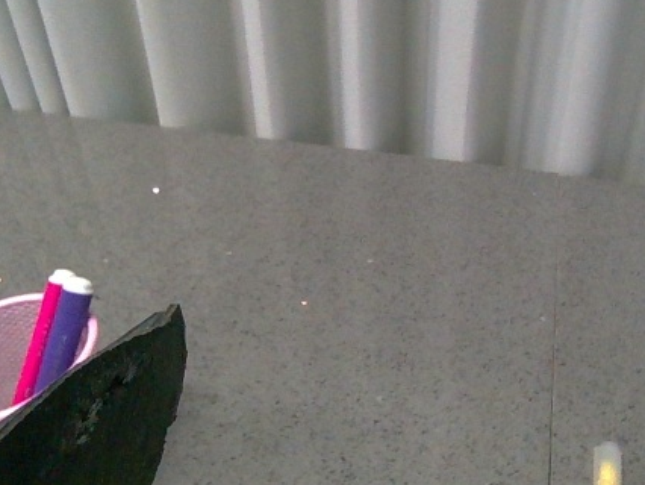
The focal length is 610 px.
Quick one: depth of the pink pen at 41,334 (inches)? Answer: About 13.3 in.
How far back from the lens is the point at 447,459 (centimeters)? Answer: I'd say 35.9 cm.
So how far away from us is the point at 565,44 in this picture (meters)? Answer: The point at 565,44 sits about 0.585 m away.
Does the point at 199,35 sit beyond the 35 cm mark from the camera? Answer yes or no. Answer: Yes.
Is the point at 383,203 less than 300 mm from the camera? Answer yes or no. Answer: No.
